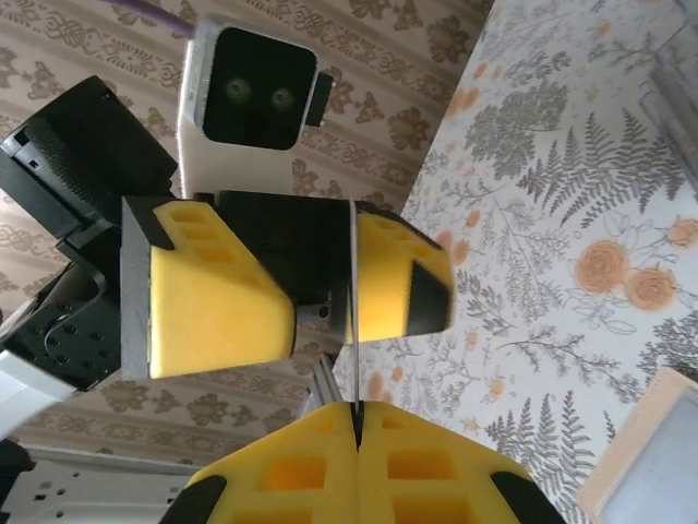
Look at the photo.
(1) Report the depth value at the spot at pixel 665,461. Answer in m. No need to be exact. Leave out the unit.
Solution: 0.22
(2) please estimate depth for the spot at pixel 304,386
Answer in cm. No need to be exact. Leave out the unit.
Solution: 77
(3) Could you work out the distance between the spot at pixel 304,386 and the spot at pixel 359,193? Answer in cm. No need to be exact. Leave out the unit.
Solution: 36
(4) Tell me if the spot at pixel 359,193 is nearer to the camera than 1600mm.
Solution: Yep
